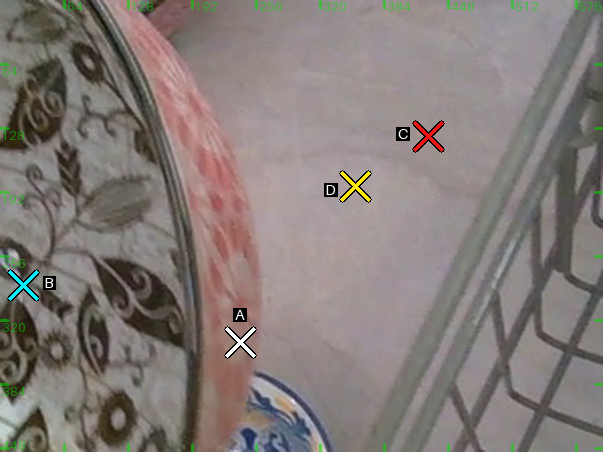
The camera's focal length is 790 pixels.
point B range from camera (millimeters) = 160
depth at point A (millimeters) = 103
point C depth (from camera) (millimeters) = 454
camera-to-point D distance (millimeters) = 452
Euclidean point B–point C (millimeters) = 325
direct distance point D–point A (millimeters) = 353
